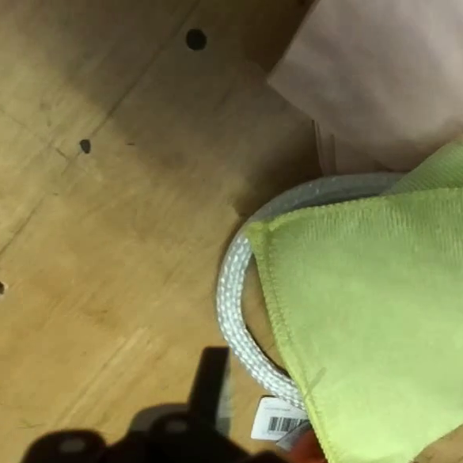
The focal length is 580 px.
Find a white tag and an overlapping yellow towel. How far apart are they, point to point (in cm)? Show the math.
White tag: pixel (278, 416), depth ≈ 35.5 cm
Overlapping yellow towel: pixel (450, 275), depth ≈ 25.2 cm
Offset in the image plane ≈ 11.3 cm
Depth offset = 35.5 − 25.2 = 10.3 cm
Total distance = √(offset in the image plane² + depth offset²) = √(11.3² + 10.3²) = 15.3 cm
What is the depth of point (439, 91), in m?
0.232
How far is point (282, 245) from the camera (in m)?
0.259
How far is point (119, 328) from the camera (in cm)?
31.7
